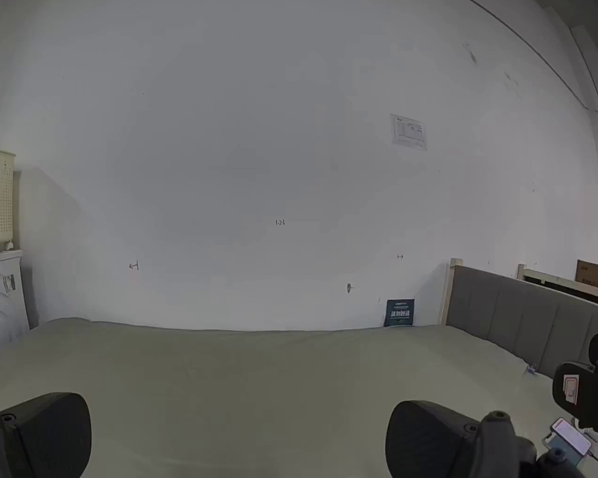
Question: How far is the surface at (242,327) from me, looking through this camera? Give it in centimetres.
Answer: 110.2 cm

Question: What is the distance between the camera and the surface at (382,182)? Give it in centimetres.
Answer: 123.1 cm

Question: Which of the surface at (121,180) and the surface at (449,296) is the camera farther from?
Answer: the surface at (449,296)

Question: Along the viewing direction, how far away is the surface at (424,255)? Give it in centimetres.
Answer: 130.3 cm

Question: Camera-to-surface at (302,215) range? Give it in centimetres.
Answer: 114.7 cm

